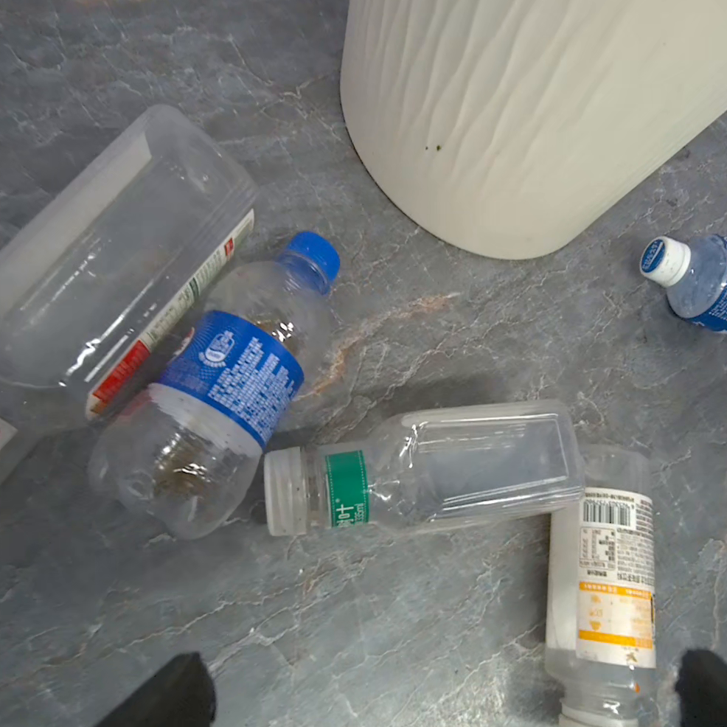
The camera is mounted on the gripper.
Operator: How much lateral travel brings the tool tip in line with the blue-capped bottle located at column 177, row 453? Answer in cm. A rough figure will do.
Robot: left: 11
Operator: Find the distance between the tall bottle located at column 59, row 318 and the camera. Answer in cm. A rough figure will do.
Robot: 20
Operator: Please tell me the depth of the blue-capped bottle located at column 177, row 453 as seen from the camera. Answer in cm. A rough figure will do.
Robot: 21
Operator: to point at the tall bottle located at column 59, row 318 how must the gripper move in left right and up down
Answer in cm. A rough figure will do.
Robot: left: 15, up: 2
